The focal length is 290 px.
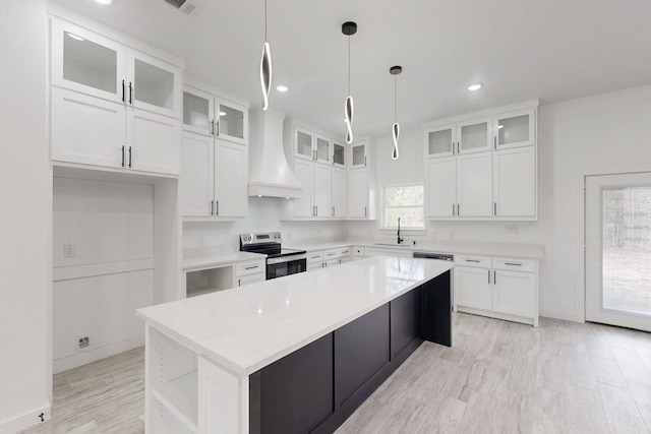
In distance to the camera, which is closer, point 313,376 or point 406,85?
point 313,376

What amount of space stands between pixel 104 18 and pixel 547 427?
4357mm

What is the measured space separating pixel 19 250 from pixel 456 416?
3185mm

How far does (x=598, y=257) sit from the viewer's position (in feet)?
12.2

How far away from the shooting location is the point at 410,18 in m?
2.25

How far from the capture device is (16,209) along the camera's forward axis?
1922 millimetres

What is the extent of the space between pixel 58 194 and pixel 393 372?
133 inches

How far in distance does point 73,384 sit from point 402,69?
4168mm

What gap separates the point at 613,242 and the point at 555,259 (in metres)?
0.63

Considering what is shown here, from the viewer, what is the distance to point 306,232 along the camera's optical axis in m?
5.31

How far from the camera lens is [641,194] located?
3492mm

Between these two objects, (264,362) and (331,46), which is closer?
(264,362)

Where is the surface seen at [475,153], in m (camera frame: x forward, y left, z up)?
(4.26, -2.21, 0.93)

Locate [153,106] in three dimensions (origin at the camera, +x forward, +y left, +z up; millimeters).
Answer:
(2656, 1583, 1018)

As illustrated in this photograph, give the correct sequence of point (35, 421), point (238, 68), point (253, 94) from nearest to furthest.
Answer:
point (35, 421) → point (238, 68) → point (253, 94)

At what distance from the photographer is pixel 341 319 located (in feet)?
4.62

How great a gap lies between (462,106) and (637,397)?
3.46 meters

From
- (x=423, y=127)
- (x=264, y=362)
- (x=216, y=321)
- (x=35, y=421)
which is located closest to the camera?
(x=264, y=362)

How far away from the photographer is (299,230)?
5.16 meters

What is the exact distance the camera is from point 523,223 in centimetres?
419

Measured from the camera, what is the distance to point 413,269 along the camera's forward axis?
104 inches

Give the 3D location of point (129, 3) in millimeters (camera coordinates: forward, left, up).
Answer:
(2084, 1410, 1539)
